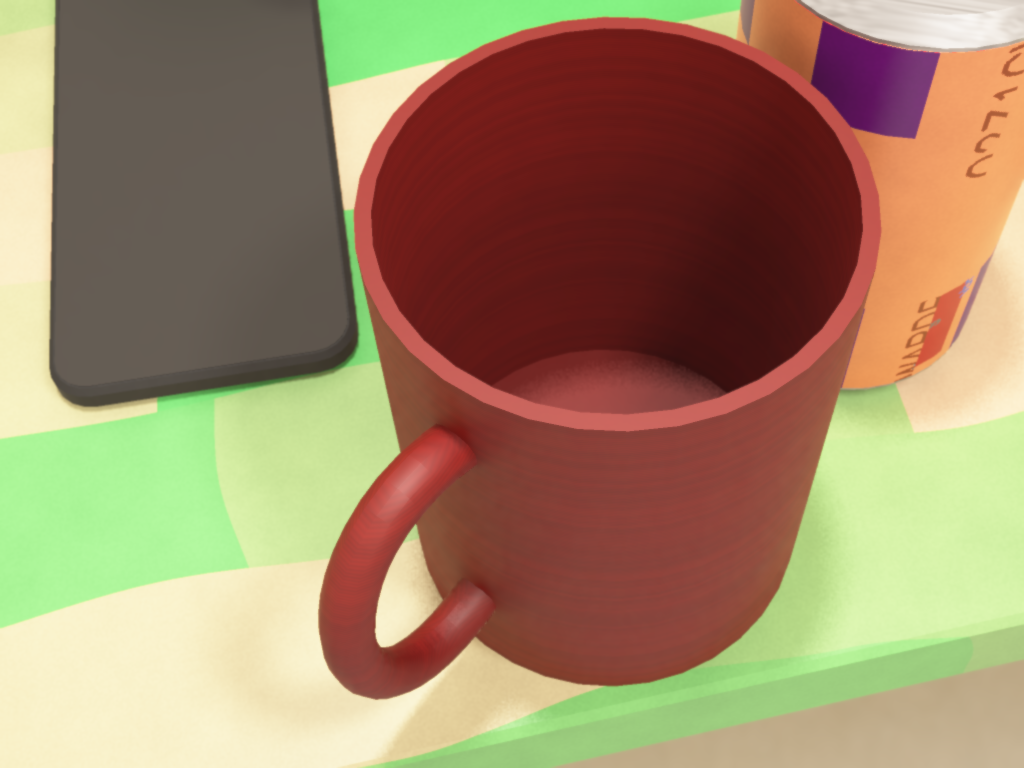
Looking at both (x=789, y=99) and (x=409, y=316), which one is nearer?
(x=789, y=99)

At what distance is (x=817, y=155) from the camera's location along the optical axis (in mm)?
257

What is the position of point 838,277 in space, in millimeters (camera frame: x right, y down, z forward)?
(60, -19, 261)

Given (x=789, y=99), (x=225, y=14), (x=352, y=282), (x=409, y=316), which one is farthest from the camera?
(x=225, y=14)

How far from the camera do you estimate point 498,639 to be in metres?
0.310

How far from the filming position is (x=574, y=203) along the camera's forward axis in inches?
12.03

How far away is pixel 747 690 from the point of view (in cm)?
31.6

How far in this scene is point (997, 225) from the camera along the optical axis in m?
0.308

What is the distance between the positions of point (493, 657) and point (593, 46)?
0.136 m

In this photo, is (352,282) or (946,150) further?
(352,282)

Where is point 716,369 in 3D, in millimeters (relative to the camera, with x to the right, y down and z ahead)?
(49, -3, 343)

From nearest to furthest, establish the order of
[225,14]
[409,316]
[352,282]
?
[409,316]
[352,282]
[225,14]

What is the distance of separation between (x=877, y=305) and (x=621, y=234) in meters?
0.059

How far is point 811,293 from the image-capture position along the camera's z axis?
28.1 centimetres

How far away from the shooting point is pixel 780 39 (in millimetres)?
269

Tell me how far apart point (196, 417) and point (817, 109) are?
0.177 m

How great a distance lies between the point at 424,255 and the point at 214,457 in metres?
0.094

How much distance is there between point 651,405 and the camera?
34.6cm

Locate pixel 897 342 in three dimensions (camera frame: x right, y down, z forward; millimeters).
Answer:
(89, -10, 330)

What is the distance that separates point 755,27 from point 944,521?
12.6 cm

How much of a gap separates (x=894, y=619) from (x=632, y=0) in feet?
0.668

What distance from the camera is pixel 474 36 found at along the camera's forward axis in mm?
420
